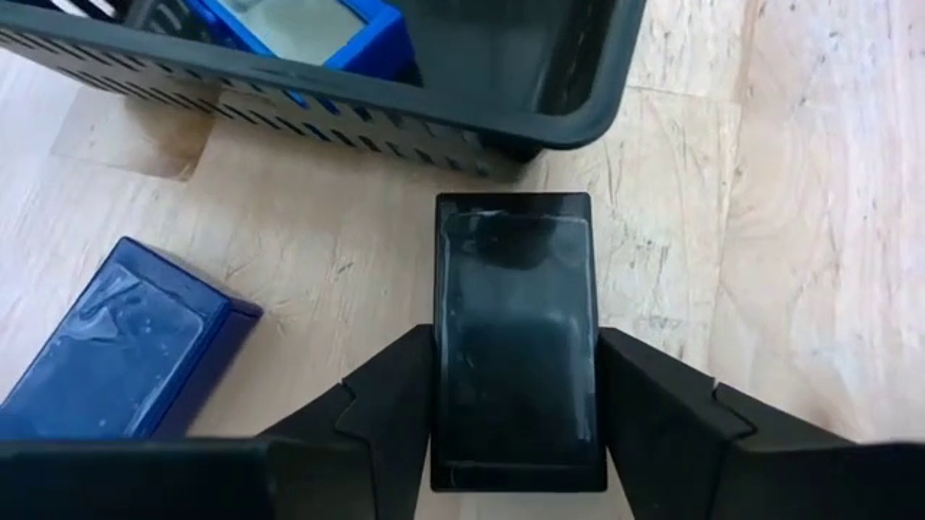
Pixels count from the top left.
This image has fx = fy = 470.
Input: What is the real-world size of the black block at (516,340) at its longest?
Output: ~56 millimetres
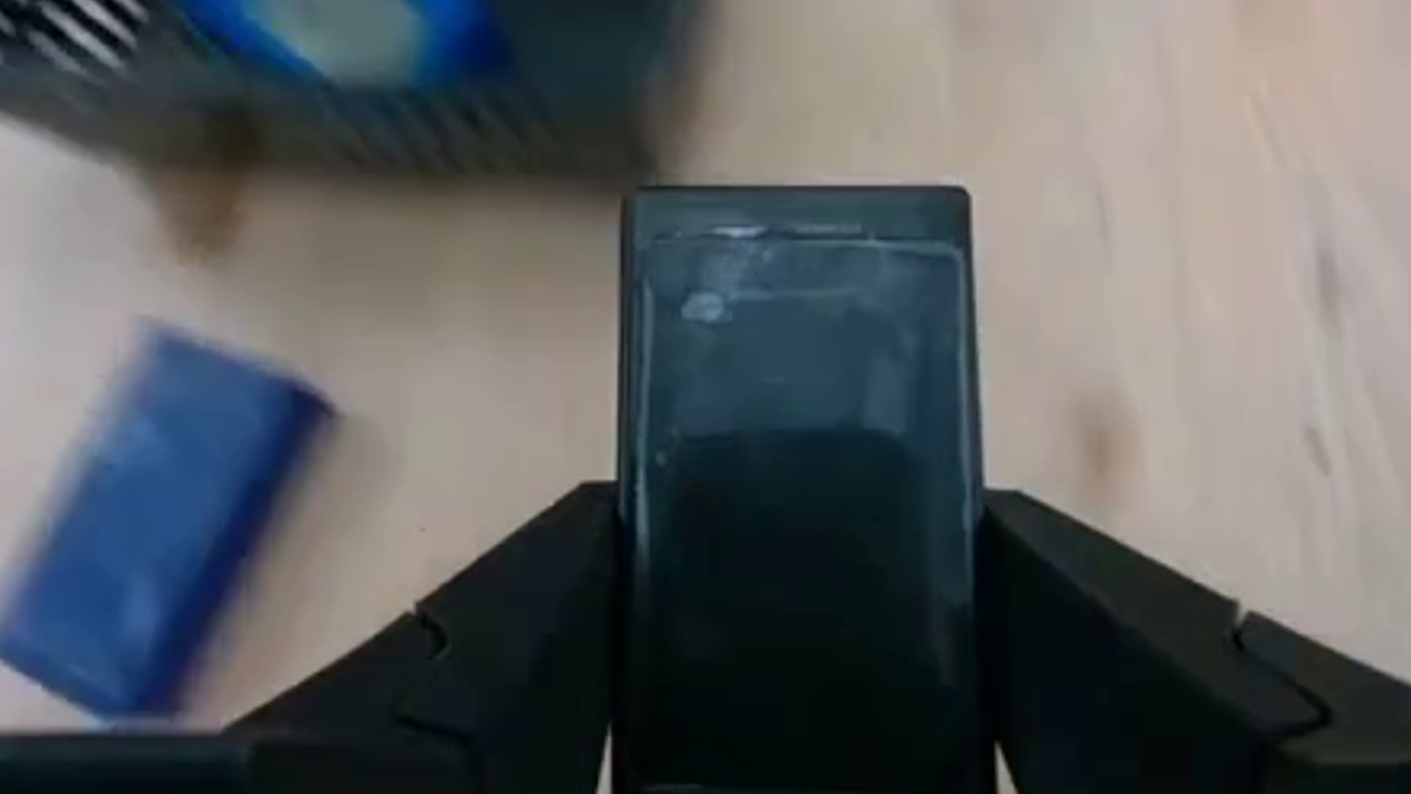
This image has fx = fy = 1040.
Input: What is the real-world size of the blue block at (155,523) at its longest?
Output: ~62 millimetres
